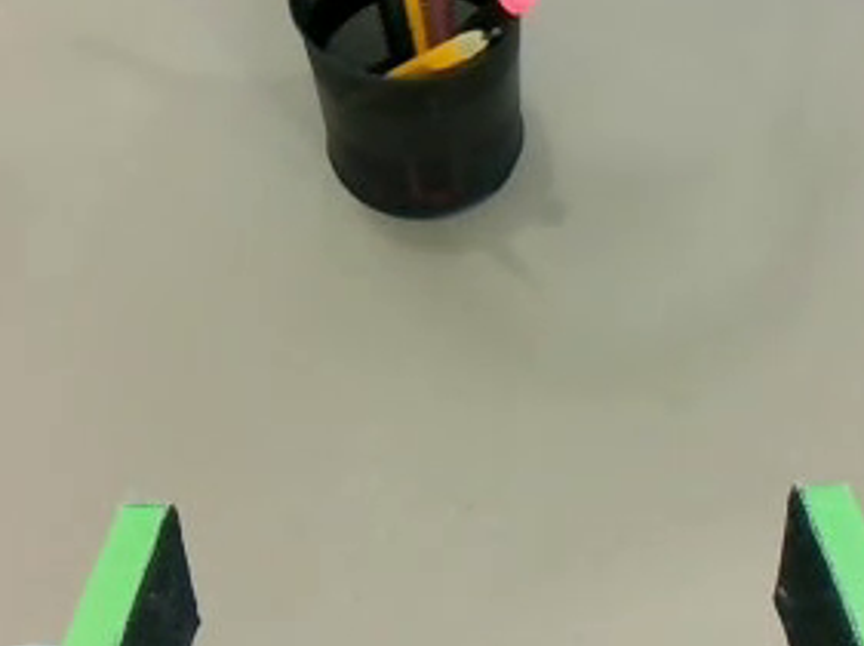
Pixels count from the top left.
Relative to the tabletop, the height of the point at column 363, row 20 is 7.3 cm.
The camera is 39.5 cm above the tabletop.
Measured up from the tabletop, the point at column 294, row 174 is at 0.0 cm.
